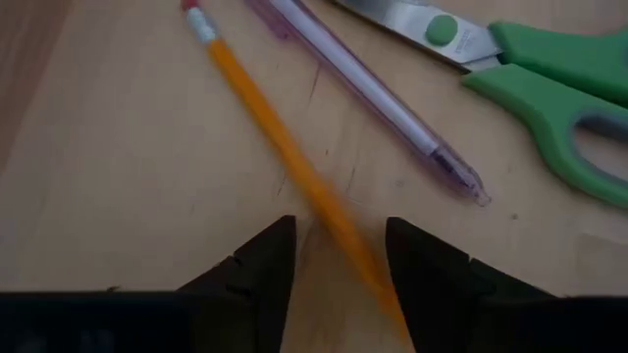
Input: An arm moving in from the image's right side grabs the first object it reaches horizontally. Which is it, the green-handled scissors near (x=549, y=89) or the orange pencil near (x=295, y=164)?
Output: the green-handled scissors
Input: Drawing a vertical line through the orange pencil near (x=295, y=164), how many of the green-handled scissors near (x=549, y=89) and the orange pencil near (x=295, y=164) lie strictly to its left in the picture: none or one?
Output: none
